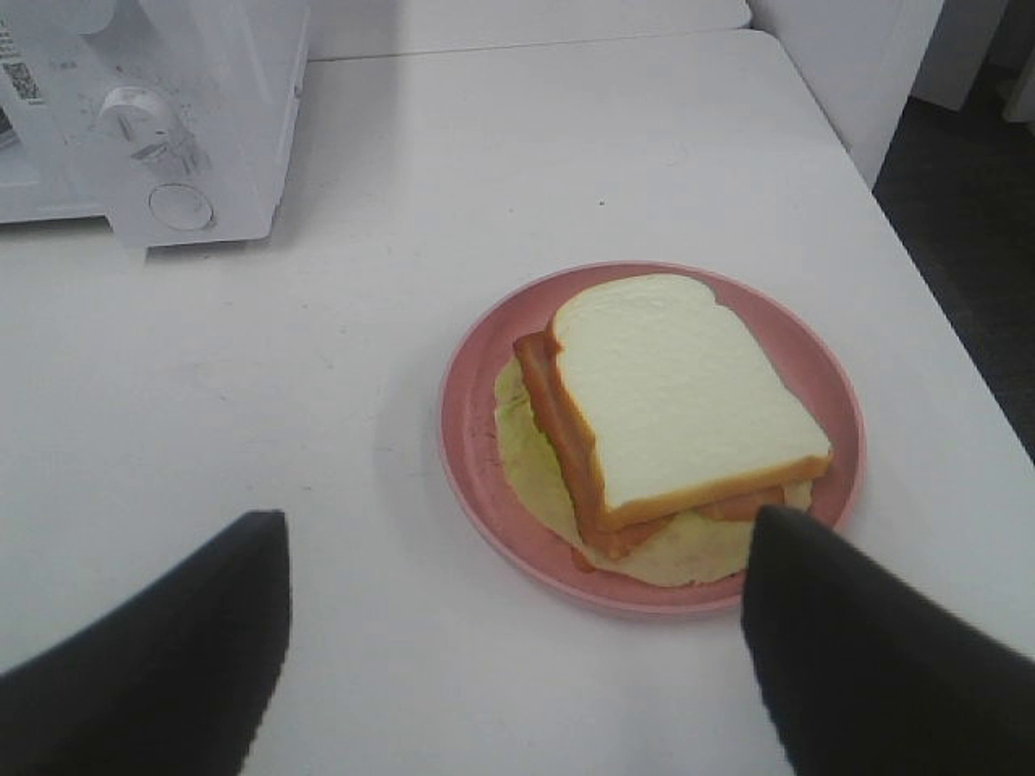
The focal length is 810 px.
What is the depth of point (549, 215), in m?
0.547
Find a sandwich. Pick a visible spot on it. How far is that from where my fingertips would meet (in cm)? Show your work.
Where the fingertips would meet: at (518, 566), depth ≈ 12.0 cm
Sandwich: at (655, 424), depth ≈ 36.9 cm
Forward = object depth - fingertip depth = 36.9 - 12.0 = 24.9 cm
Right of the fingertips ≈ 6.3 cm
Down from the fingertips ≈ 0.0 cm
Distance = sqrt(forward^2 + right^2 + down^2) = sqrt(24.9^2 + 6.3^2 + 0.0^2) = 25.7 cm
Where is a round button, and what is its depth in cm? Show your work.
Location: (181, 206)
Edges: (151, 207), (211, 207)
Apparent size = 211 - 151 = 60 px
Real size ≈ 3.5 cm
Distance from the camera = focal length * real size / apparent size = 810 * 3.5 / 60 = 47.2 cm
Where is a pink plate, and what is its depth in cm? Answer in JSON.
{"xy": [811, 371], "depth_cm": 42.0}
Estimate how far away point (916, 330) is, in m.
0.468
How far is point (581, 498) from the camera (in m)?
0.360
